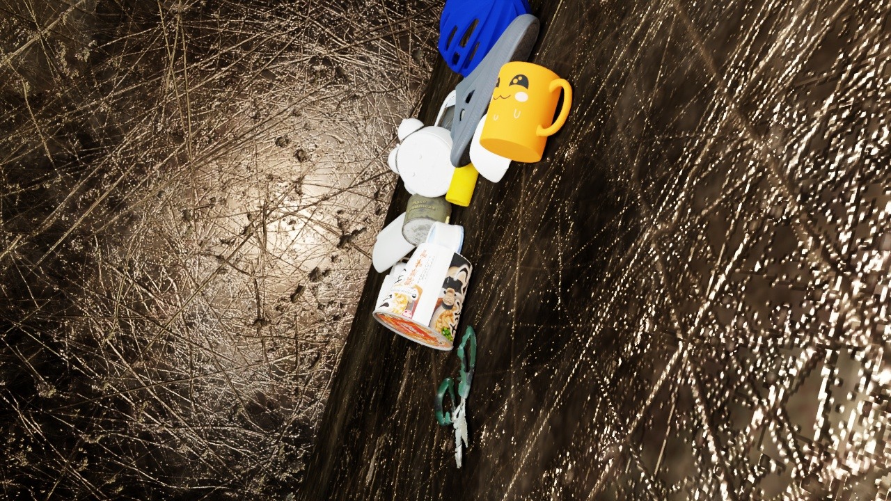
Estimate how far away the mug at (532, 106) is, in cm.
75.5
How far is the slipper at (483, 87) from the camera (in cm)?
101.7
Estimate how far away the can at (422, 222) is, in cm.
124.9
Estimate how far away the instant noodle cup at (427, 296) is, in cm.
92.2
